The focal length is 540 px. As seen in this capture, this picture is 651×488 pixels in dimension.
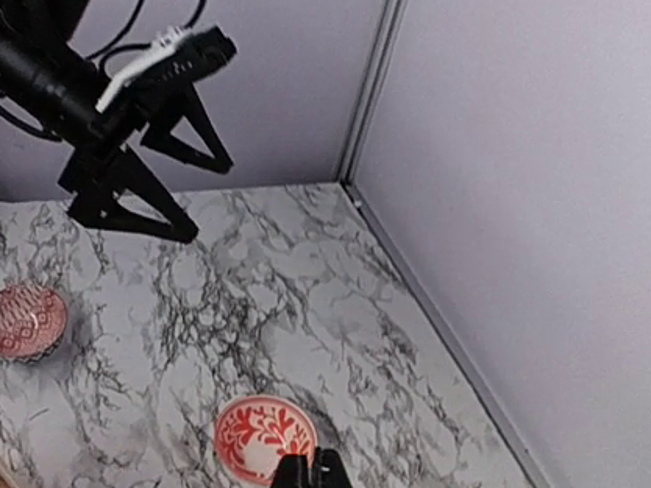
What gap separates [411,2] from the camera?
0.864 metres

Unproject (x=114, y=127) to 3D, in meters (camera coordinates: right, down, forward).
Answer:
(-0.139, -0.076, 0.331)

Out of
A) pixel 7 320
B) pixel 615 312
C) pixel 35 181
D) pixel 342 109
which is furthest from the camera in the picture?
pixel 342 109

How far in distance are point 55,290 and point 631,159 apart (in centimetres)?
76.8

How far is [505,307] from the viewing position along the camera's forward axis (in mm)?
742

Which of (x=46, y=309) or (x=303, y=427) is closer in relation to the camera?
(x=303, y=427)

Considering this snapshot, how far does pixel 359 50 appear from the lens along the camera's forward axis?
0.953m

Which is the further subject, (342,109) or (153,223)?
(342,109)

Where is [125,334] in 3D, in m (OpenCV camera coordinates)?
(-0.269, 0.126, 0.690)

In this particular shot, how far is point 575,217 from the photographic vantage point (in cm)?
61.4

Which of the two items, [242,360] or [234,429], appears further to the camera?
[242,360]

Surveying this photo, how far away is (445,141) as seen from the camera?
82.8 centimetres

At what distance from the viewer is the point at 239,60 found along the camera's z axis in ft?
2.859

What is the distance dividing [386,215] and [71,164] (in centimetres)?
73.4

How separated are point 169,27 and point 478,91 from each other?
1.599 ft

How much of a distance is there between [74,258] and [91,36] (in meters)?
0.345

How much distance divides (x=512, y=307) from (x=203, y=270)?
461 mm

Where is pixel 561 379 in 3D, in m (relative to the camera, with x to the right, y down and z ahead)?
(0.308, 0.181, 0.648)

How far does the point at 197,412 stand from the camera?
633 mm

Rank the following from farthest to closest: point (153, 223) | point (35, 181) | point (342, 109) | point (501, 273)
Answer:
point (342, 109), point (35, 181), point (501, 273), point (153, 223)

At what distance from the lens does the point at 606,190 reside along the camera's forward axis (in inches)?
22.37

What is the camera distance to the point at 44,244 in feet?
2.516

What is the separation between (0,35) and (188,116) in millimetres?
158
